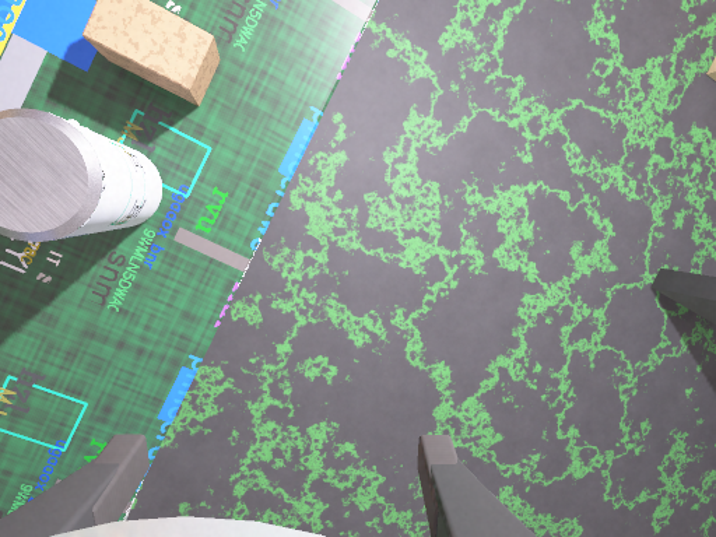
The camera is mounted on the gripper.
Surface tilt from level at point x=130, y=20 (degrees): 0 deg
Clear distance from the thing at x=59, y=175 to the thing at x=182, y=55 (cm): 4.5 cm
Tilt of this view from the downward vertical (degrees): 14 deg
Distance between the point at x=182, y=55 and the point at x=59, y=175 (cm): 11.9 cm
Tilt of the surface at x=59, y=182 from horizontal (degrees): 0 deg
